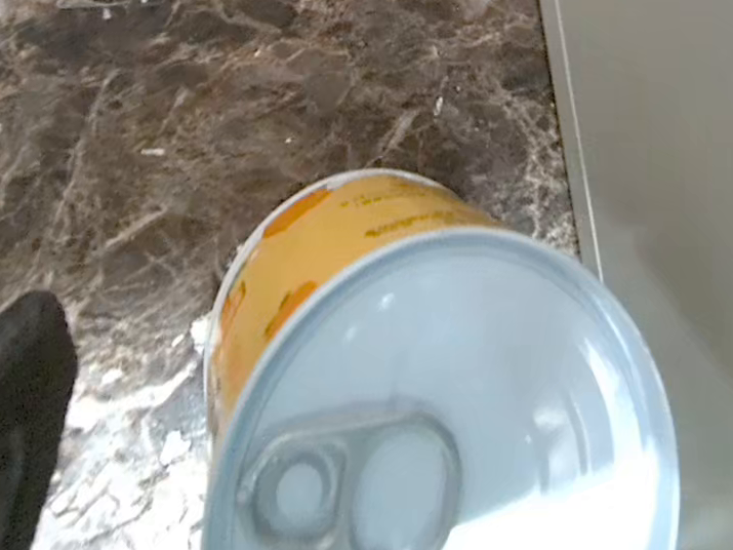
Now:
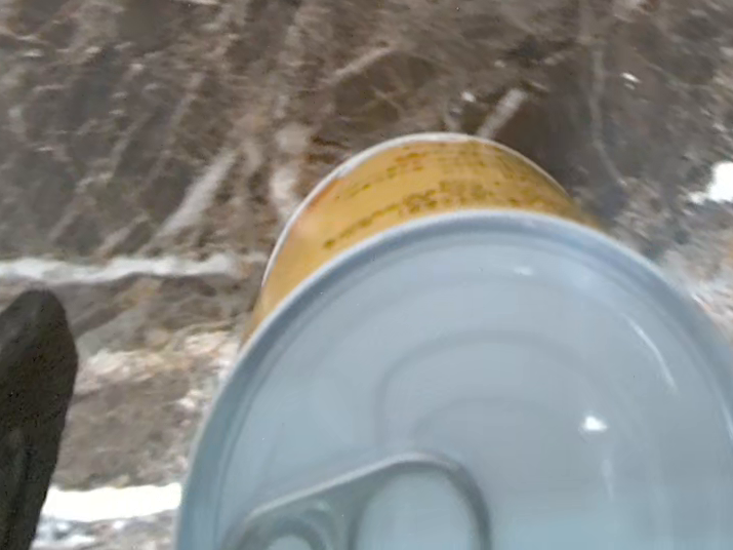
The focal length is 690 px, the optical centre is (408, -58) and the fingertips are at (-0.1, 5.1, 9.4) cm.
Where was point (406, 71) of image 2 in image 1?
[179, 232]
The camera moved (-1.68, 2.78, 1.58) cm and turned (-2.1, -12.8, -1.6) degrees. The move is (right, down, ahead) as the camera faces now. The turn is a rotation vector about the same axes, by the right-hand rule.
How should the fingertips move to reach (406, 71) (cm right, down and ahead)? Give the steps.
In image 1: (179, 232)
Lens distortion: small, but non-square pixels can throw off triangulation
Estimated depth ≈ 14.8 cm
Right of the camera ≈ -0.1 cm
Down from the camera ≈ 2.6 cm
From the fingertips = (right, down, depth) - fingertips = (-0.1, 2.6, 14.8) - (-0.1, 5.1, 9.4) = (0.0, -2.5, 5.4) cm
Would the fingertips close on that exact spot? no
